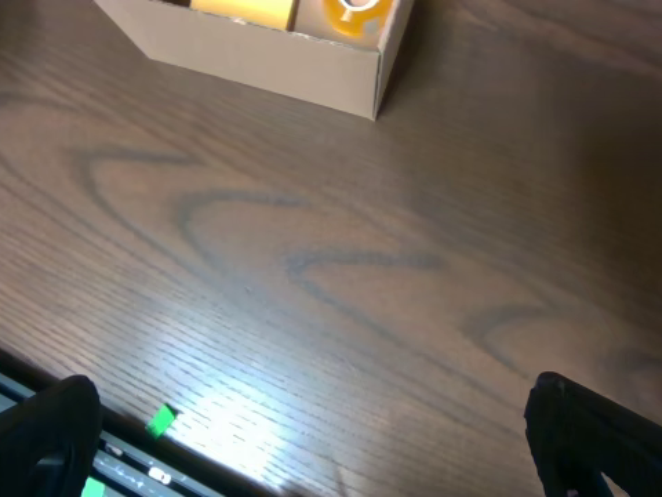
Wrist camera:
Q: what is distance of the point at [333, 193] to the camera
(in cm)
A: 33.5 cm
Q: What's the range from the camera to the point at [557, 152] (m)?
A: 0.329 m
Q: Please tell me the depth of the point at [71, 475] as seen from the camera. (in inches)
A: 3.3 in
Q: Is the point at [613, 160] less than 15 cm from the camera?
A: nope
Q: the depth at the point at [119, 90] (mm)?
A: 353 mm
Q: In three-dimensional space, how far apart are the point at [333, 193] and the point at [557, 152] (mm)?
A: 164 mm
